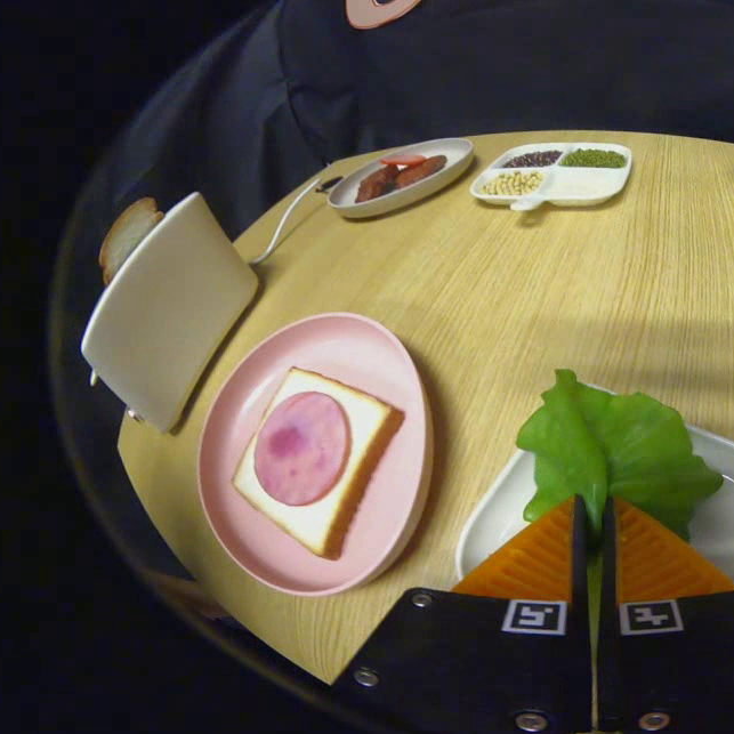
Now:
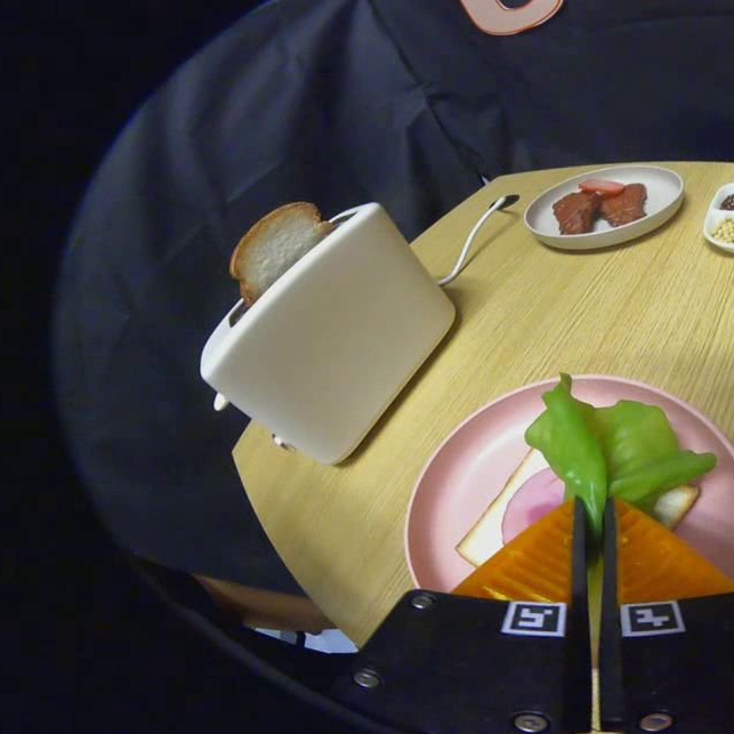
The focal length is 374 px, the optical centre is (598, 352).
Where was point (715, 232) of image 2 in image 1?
[482, 187]
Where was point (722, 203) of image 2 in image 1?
[504, 163]
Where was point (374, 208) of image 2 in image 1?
[194, 197]
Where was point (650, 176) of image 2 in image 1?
[452, 147]
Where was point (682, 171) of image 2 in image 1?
[486, 141]
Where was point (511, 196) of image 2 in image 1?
[336, 178]
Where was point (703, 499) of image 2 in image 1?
[398, 419]
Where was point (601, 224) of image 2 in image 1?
[390, 192]
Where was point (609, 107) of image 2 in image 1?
[441, 88]
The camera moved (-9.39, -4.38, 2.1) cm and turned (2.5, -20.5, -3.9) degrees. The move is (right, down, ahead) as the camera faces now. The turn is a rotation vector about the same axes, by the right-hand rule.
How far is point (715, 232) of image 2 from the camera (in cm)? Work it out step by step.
Match in image 1: (482, 187)
Lens distortion: too large to triangulate
Depth ~ 33.3 cm
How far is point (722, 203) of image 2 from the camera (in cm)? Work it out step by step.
Match in image 1: (504, 163)
Lens distortion: too large to triangulate
Depth ~ 37.0 cm
